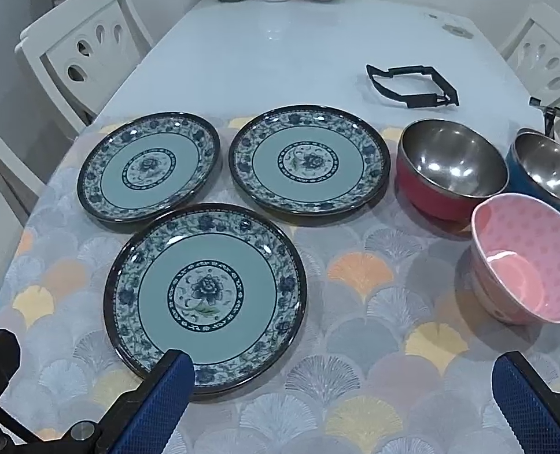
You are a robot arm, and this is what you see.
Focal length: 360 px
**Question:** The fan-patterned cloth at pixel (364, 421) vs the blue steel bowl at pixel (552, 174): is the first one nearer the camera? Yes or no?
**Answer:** Yes

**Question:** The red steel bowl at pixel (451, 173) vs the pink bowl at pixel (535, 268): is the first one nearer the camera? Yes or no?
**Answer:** No

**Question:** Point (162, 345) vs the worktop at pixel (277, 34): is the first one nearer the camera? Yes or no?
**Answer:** Yes

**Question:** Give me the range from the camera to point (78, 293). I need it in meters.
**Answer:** 0.302 m

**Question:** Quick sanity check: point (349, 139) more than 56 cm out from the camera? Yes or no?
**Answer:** No

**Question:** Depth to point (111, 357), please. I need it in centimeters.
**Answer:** 26.4 cm

